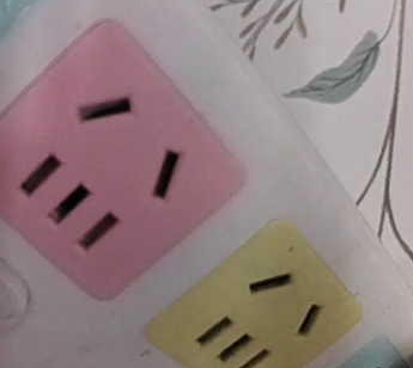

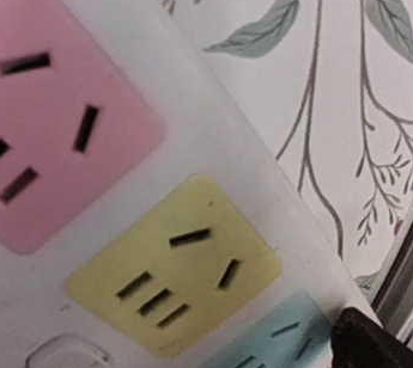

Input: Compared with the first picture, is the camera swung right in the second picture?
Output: yes
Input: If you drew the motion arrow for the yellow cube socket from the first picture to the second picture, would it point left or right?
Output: left
